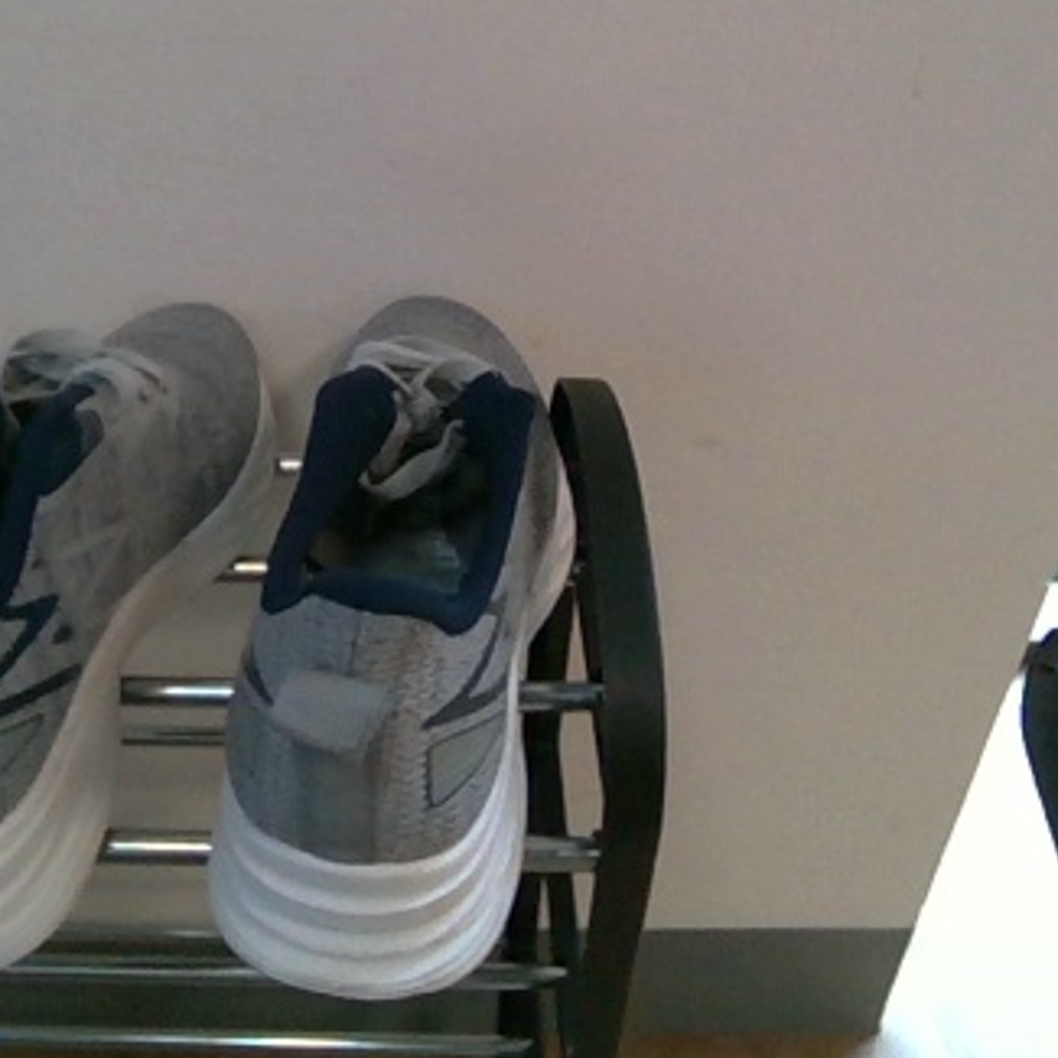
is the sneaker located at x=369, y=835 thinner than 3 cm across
Nope.
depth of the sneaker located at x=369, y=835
32.1 cm.
